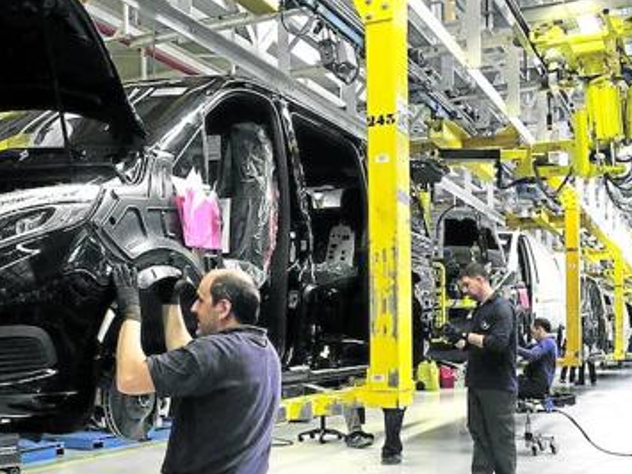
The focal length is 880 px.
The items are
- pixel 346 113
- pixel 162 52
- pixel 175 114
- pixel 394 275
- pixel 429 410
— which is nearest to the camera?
pixel 175 114

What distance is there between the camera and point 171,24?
6808 mm

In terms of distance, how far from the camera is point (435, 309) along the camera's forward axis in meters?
8.46

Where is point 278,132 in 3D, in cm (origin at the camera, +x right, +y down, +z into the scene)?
(-18, -50, 428)

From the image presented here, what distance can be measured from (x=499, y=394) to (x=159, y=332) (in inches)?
143

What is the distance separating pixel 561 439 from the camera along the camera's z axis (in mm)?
9538

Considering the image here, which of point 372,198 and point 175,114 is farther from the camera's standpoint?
point 372,198

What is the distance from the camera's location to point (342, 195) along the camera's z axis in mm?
5887

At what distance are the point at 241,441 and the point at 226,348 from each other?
0.96 ft

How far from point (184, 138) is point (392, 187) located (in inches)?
72.8

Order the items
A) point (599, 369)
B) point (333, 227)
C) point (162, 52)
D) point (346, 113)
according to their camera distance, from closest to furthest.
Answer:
1. point (333, 227)
2. point (162, 52)
3. point (346, 113)
4. point (599, 369)

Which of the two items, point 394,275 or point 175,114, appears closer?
point 175,114

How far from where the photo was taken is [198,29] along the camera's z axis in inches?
270

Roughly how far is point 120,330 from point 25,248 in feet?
1.21

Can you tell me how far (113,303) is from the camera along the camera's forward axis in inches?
104

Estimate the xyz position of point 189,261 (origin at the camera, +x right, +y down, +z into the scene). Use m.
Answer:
(-0.46, 0.09, 3.16)

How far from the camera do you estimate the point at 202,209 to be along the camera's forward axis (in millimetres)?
3249

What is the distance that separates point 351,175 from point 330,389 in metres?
1.48

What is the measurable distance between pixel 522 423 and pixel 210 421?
9163 millimetres

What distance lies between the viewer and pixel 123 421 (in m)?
2.82

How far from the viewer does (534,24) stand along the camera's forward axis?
28.7 feet

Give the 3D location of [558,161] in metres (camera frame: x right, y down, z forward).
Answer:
(2.97, -0.92, 11.30)

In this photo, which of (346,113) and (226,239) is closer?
(226,239)
